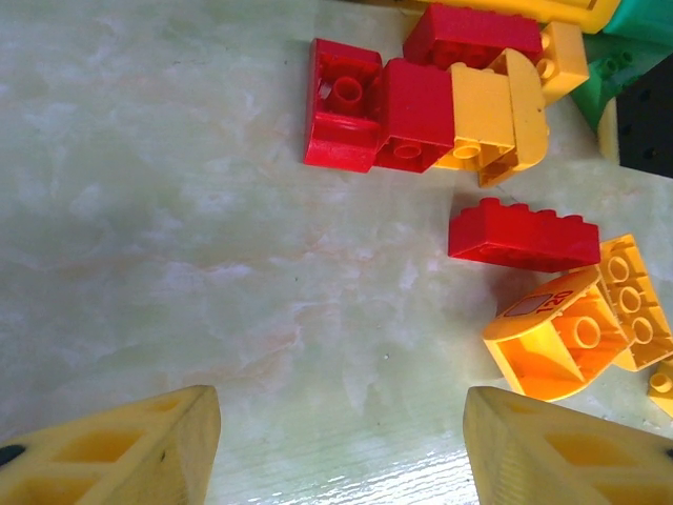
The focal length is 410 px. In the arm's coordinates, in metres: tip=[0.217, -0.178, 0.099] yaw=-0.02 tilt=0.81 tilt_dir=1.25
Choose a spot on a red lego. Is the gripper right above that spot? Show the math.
Red lego: pixel (496, 234)
Going straight down, the gripper lands at: (281, 370)
Gap right in the image ~ 0.087 m
Gap up in the image ~ 0.060 m
Image right, in the arm's axes = (cos(yaw), sin(yaw)) = (cos(-0.02), sin(-0.02)) = (1.000, -0.020)
Image up, in the arm's axes = (-sin(yaw), cos(yaw)) = (0.020, 1.000)
Move = gap right * image right + gap up * image up = 0.087 * (1.000, -0.020) + 0.060 * (0.020, 1.000) = (0.088, 0.058) m
Target = tip + move = (0.217, -0.178) + (0.088, 0.058) = (0.305, -0.120) m
Distance to move = sqrt(0.088**2 + 0.058**2) = 0.105 m
Lined up (within 0.02 m)? 0.105 >= 0.02, so no
